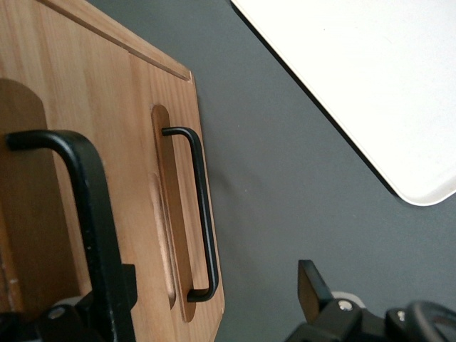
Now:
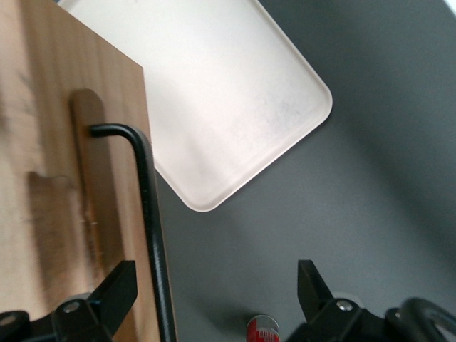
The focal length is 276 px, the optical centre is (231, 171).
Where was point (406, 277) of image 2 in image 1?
out of view
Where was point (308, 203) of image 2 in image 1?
out of view
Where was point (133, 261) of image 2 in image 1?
on the gripper
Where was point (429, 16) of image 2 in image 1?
out of view
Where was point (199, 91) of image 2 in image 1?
[423, 50]
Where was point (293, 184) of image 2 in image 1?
out of view
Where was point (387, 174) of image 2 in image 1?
out of view
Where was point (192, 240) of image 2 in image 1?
[396, 241]
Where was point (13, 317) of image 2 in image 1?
on the gripper
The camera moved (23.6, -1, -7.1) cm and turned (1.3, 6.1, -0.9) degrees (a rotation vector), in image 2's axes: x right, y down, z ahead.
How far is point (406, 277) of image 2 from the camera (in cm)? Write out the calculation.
Match in image 1: out of view, so can't triangulate
Depth by eye ≈ 41.9 cm
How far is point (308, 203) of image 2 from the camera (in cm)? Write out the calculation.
Match in image 1: out of view, so can't triangulate
Depth by eye ≈ 41.8 cm
